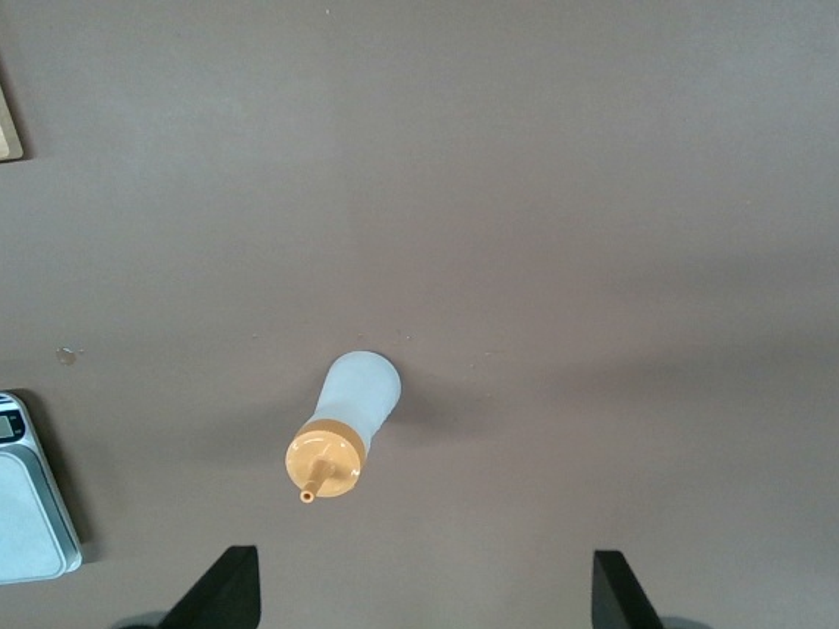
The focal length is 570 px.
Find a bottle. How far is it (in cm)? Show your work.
Position in the image: (325, 456)
Opposite edges: (313, 414), (370, 443)
Apparent size = sqrt((370 - 313)**2 + (443 - 414)**2) = 64 px
Real size ~ 4.7 cm
Distance = focal length * real size / apparent size = 570 * 4.7 / 64 = 41.9 cm
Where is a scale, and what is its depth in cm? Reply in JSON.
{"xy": [34, 535], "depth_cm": 56.0}
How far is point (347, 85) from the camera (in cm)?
46.6
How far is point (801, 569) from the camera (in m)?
0.61
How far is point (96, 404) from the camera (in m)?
0.56
